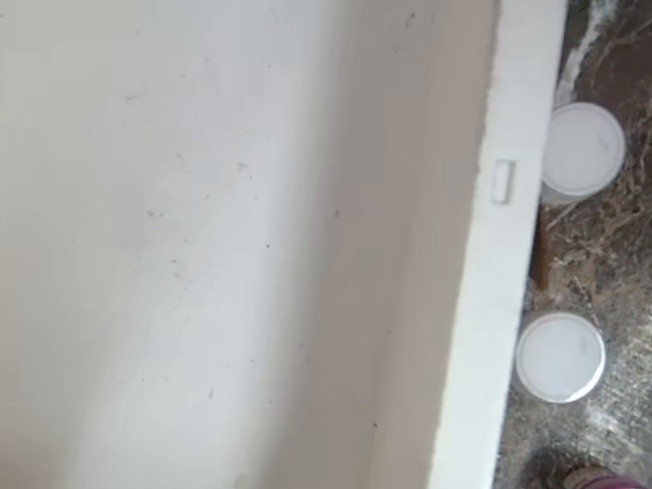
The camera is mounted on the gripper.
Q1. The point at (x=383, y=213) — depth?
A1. 210mm.

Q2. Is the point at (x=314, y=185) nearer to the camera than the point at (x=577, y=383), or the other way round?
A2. The point at (x=314, y=185).

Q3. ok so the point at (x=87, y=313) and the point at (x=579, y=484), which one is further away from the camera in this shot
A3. The point at (x=579, y=484).

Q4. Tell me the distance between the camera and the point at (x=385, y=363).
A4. 206mm.

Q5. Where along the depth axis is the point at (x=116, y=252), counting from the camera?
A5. 204mm.

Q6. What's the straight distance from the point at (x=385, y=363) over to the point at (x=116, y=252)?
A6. 93mm.

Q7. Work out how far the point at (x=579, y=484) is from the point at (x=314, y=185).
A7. 164mm.

